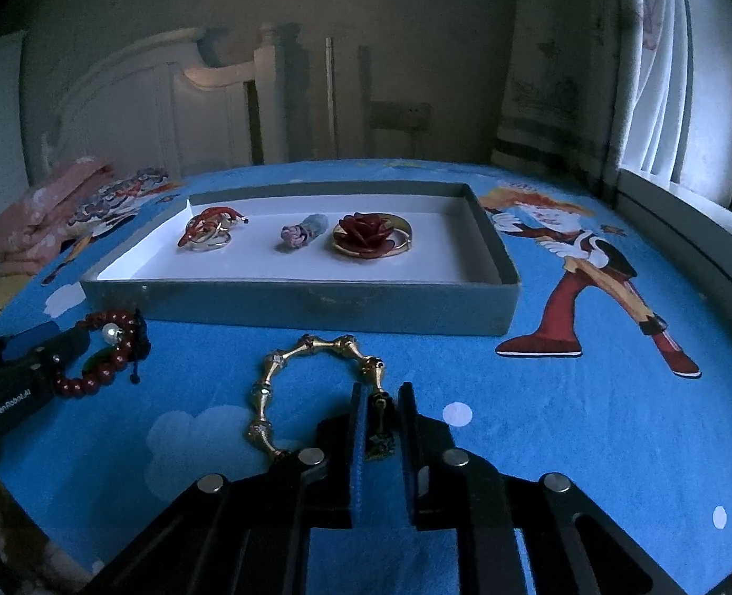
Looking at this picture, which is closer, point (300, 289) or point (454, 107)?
point (300, 289)

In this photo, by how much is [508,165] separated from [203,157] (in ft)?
3.19

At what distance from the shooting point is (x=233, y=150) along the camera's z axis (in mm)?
954

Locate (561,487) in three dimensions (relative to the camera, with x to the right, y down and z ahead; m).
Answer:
(0.046, 0.045, 0.057)

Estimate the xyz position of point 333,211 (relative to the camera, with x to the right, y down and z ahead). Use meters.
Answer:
(-0.031, -0.081, 0.302)

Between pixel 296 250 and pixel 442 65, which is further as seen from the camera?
pixel 442 65

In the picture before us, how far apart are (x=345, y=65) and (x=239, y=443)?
101.3cm

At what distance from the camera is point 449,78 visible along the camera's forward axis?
76.9 cm

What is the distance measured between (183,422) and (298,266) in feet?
0.43

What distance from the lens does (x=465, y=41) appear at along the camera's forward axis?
0.69 meters

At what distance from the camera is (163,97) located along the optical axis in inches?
33.17

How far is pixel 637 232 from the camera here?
0.976 feet

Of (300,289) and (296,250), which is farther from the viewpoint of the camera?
(296,250)

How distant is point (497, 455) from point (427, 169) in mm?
443

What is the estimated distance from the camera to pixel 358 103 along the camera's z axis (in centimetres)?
85.5

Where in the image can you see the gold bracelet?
[305,389]

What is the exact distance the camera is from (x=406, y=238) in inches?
9.12

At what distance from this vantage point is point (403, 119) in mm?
866
